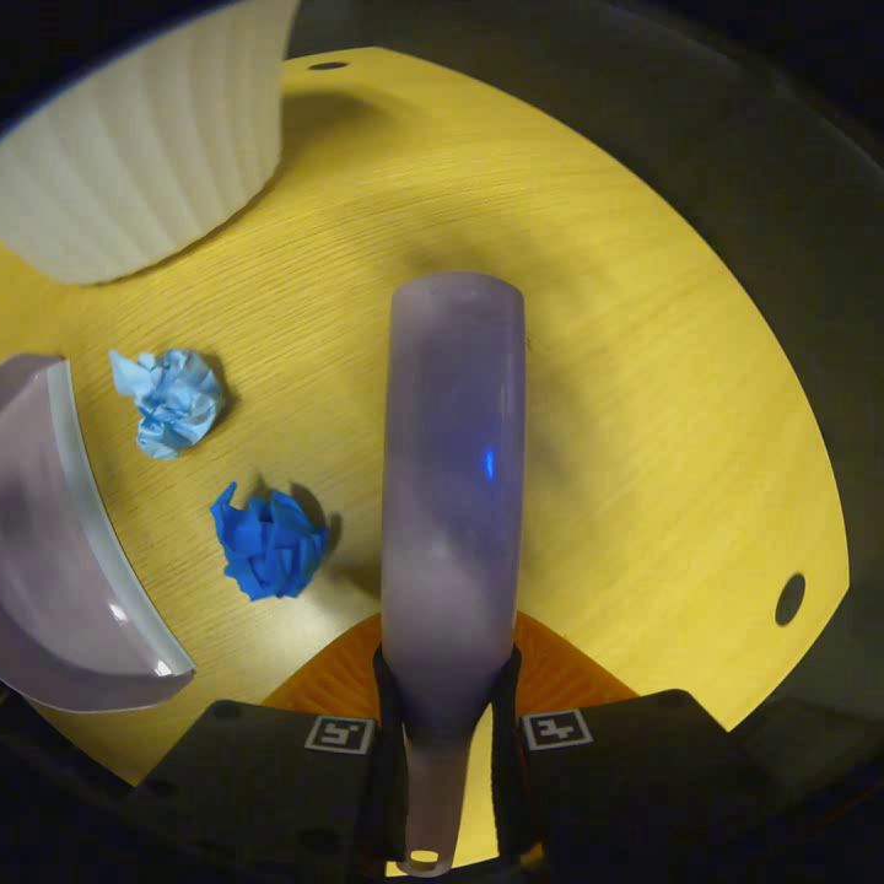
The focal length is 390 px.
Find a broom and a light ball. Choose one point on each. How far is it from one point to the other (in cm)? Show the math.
Broom: at (452, 478), depth ≈ 8.8 cm
Light ball: at (172, 399), depth ≈ 12.8 cm
Gap across the image ≈ 11.1 cm
Depth gap = 12.8 - 8.8 = 4.0 cm
Distance = √(gap across the image² + depth gap²) = √(11.1² + 4.0²) = 11.8 cm
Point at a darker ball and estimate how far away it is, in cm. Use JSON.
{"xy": [267, 543], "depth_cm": 12.9}
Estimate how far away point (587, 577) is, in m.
0.18
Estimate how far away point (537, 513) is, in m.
0.18
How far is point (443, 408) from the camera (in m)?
0.09
